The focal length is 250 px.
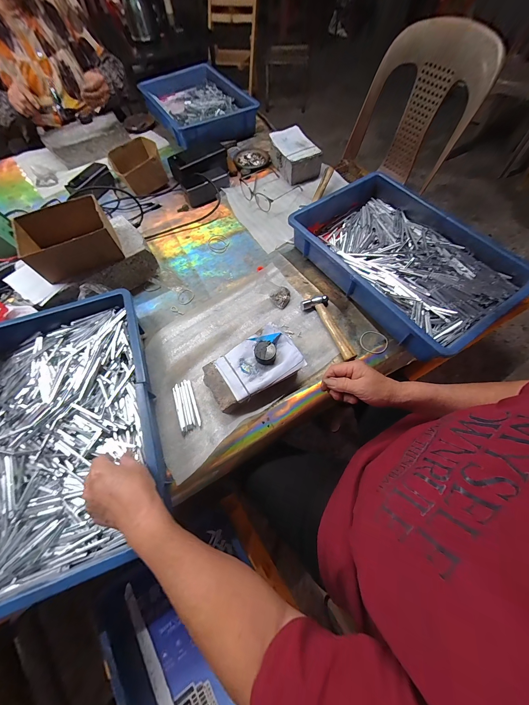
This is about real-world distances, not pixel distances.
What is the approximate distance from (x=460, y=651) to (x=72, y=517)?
0.447 metres

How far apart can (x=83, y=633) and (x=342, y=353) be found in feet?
3.444

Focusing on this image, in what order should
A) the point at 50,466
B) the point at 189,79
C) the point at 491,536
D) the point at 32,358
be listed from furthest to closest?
the point at 189,79 → the point at 32,358 → the point at 50,466 → the point at 491,536

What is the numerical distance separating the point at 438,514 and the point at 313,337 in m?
0.339

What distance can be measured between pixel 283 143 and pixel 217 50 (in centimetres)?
144.6

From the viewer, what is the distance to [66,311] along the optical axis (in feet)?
1.519

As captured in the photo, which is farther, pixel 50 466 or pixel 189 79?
pixel 189 79

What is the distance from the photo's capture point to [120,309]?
1.582 feet

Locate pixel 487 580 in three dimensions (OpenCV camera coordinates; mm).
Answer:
(142, 145, 156)

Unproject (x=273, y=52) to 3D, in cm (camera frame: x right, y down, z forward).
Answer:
(5.2, -177.4, 145.1)

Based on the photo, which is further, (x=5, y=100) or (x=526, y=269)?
(x=5, y=100)

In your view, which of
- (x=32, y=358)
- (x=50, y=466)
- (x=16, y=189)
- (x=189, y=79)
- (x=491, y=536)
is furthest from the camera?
(x=189, y=79)

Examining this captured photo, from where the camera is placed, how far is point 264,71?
61.82 inches

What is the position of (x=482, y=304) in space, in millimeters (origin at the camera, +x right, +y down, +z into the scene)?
(404, -89, 455)

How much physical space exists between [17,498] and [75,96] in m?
1.227

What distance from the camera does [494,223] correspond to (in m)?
1.170

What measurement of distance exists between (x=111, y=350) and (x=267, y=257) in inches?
15.34

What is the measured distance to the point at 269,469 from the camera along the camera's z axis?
460 millimetres

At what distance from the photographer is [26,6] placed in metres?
0.692

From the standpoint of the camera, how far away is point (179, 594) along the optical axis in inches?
9.50

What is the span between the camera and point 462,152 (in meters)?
1.303

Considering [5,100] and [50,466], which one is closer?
[50,466]

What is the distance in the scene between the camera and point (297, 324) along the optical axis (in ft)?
1.681
